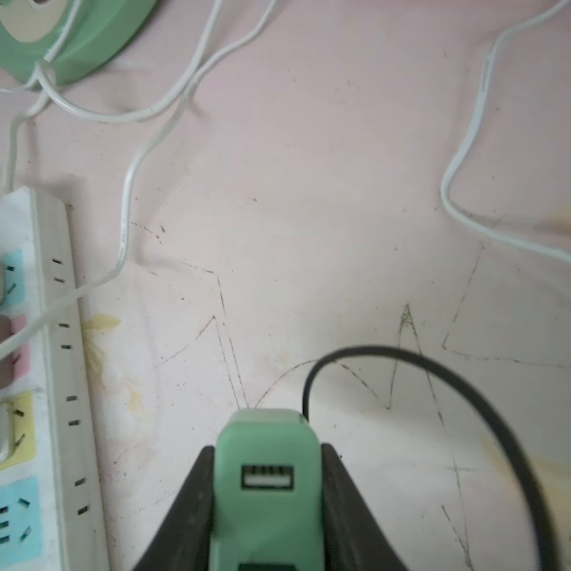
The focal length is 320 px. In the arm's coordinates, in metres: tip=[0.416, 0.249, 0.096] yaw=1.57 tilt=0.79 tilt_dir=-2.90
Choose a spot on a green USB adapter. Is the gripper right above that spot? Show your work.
Green USB adapter: pixel (266, 494)
Spot straight below the gripper: (265, 465)
Gap right in the picture ≈ 0.005 m
Gap up in the picture ≈ -0.002 m
Picture right, in the arm's axes = (cos(yaw), sin(yaw)) = (cos(1.57), sin(1.57)) = (0.001, 1.000)
Picture up, in the arm's axes = (-sin(yaw), cos(yaw)) = (-1.000, 0.001)
Move = gap right × picture right + gap up × picture up = 0.005 × (0.001, 1.000) + (-0.002) × (-1.000, 0.001) = (0.002, 0.005) m
Goal = tip + move = (0.416, 0.249) + (0.002, 0.005) = (0.418, 0.254) m
Distance to move = √(0.002² + 0.005²) = 0.005 m
Lined up (within 0.02 m)? 0.005 < 0.02, so yes
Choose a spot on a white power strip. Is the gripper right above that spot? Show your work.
White power strip: pixel (58, 346)
Spot straight below the gripper: (265, 465)
Gap right in the picture ≈ -0.139 m
Gap up in the picture ≈ 0.042 m
Picture right, in the arm's axes = (cos(yaw), sin(yaw)) = (cos(1.57), sin(1.57)) = (0.001, 1.000)
Picture up, in the arm's axes = (-sin(yaw), cos(yaw)) = (-1.000, 0.001)
Move = gap right × picture right + gap up × picture up = -0.139 × (0.001, 1.000) + 0.042 × (-1.000, 0.001) = (-0.042, -0.139) m
Goal = tip + move = (0.416, 0.249) + (-0.042, -0.139) = (0.374, 0.110) m
Distance to move = √((-0.042)² + (-0.139)²) = 0.145 m
Lined up (within 0.02 m)? 0.145 ≥ 0.02, so no
